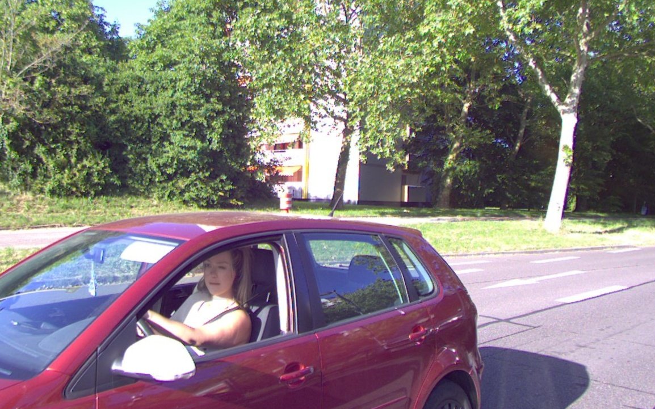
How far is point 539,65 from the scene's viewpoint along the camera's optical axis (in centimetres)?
2411

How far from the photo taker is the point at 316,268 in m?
4.32

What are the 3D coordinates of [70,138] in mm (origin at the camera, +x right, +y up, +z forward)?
(-9597, 2374, 19805)

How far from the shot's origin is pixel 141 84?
22.2m

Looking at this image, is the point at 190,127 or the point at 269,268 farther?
the point at 190,127

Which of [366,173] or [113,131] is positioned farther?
[366,173]

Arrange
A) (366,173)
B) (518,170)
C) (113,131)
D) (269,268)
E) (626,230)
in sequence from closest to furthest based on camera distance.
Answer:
(269,268) → (113,131) → (626,230) → (518,170) → (366,173)

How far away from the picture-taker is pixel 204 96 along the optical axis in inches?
884

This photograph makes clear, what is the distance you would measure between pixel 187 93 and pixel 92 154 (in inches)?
182

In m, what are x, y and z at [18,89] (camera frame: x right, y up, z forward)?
(-10.43, 3.75, 17.65)

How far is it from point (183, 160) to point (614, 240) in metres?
16.4

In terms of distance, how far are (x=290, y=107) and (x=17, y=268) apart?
1899 centimetres

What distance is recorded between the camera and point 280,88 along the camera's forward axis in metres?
21.6

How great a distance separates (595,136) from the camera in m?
46.6

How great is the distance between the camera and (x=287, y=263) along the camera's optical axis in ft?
12.6

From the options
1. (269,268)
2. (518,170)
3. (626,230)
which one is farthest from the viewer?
(518,170)

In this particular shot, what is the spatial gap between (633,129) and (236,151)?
131ft

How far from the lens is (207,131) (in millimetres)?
22456

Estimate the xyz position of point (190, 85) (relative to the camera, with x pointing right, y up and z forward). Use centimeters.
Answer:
(-552, 464, 2211)

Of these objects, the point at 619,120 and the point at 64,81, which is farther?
the point at 619,120

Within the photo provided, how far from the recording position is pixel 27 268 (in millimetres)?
2739

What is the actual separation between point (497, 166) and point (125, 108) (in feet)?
94.3

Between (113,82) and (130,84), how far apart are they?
0.76m
